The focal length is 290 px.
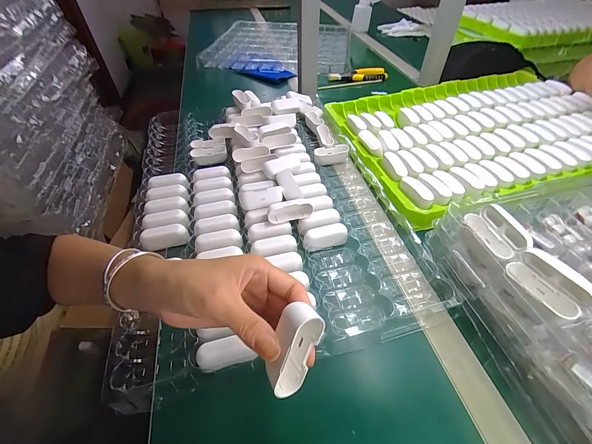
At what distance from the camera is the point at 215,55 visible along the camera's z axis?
90.8 cm

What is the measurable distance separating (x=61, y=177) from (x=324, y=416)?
85.9 cm

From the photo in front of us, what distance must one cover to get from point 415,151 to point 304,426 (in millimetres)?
461

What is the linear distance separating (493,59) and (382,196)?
0.64 meters

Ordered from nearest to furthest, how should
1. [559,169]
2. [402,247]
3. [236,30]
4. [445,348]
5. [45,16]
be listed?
1. [445,348]
2. [402,247]
3. [559,169]
4. [45,16]
5. [236,30]

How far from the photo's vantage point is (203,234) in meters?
0.41

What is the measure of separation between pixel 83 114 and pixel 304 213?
2.987ft

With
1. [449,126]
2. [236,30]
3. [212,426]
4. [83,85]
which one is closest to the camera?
[212,426]

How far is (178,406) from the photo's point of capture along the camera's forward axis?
287 mm

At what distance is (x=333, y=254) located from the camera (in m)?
0.41

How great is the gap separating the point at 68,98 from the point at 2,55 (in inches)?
8.24

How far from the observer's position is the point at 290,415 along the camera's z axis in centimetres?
28.9

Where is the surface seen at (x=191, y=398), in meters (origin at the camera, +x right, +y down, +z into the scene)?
(-0.106, 0.179, 0.291)

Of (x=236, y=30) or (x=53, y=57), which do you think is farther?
(x=236, y=30)

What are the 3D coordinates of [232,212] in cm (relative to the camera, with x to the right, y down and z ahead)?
(-9.7, -1.4, 43.6)

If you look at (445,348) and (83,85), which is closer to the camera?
(445,348)

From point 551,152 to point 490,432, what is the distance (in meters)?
0.48

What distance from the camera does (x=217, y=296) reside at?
207mm

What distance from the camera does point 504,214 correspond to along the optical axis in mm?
318

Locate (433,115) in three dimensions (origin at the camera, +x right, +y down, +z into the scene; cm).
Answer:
(29.0, -22.6, 60.7)

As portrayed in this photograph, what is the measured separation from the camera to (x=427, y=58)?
698mm

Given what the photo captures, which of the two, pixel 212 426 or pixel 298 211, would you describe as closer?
pixel 212 426

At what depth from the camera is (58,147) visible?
0.75m
